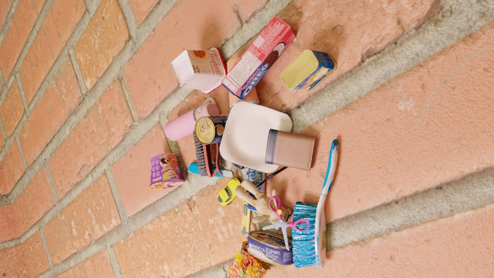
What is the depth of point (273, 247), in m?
0.89
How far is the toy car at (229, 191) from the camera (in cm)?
102.7
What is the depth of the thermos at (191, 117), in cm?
108.1
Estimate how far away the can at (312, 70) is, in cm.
80.0
